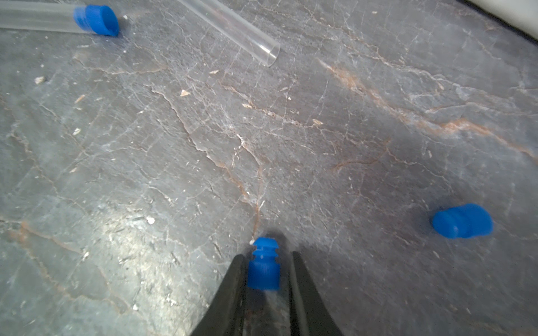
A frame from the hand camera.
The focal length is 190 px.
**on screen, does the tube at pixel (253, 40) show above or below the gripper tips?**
above

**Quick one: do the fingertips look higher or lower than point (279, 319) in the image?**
higher

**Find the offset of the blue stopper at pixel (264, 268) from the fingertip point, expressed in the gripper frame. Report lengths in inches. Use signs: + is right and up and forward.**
(0.0, 0.2, -0.1)

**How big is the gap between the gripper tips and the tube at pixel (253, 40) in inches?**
5.5

